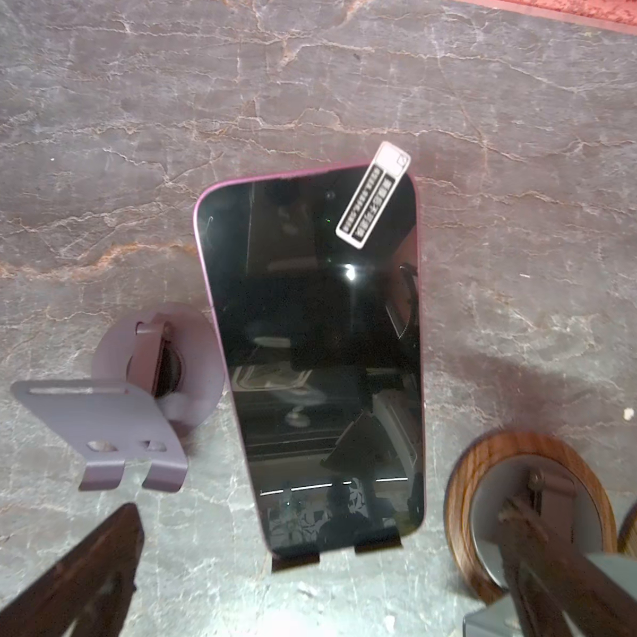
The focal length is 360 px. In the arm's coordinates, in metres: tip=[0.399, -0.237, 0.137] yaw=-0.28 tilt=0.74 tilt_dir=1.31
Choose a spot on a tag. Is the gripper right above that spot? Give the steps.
Tag: pixel (389, 164)
Going straight down, the gripper lands at: (318, 489)
Offset right in the image ≈ 0.022 m
Offset up in the image ≈ 0.094 m
Image right, in the arm's axes = (cos(yaw), sin(yaw)) = (cos(-0.28), sin(-0.28)) = (0.961, -0.276)
Image up, in the arm's axes = (-sin(yaw), cos(yaw)) = (0.276, 0.961)
Move = offset right * image right + offset up * image up = 0.022 * (0.961, -0.276) + 0.094 * (0.276, 0.961) = (0.047, 0.084) m
Target = tip + move = (0.399, -0.237) + (0.047, 0.084) = (0.446, -0.153) m
Length of the move = sqrt(0.047^2 + 0.084^2) = 0.096 m
Lined up (within 0.02 m)? 0.096 >= 0.02, so no
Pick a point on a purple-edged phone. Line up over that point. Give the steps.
Purple-edged phone: pixel (315, 301)
Going straight down, the gripper lands at: (318, 489)
Offset right in the image ≈ -0.001 m
Offset up in the image ≈ 0.060 m
Image right, in the arm's axes = (cos(yaw), sin(yaw)) = (cos(-0.28), sin(-0.28)) = (0.961, -0.276)
Image up, in the arm's axes = (-sin(yaw), cos(yaw)) = (0.276, 0.961)
Move = offset right * image right + offset up * image up = -0.001 * (0.961, -0.276) + 0.060 * (0.276, 0.961) = (0.016, 0.058) m
Target = tip + move = (0.399, -0.237) + (0.016, 0.058) = (0.415, -0.179) m
Length of the move = sqrt(0.016^2 + 0.058^2) = 0.060 m
Lined up to begin with (within 0.02 m)? 0.060 >= 0.02, so no
